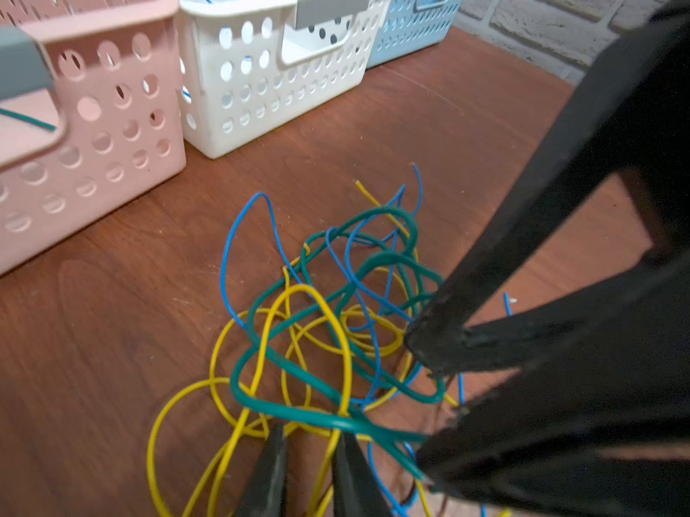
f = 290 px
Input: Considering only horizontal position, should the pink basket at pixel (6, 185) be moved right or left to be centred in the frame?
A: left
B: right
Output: B: right
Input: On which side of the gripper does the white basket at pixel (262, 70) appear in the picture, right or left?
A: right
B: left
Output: B: left
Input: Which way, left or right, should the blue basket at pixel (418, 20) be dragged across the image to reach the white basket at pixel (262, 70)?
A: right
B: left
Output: B: left
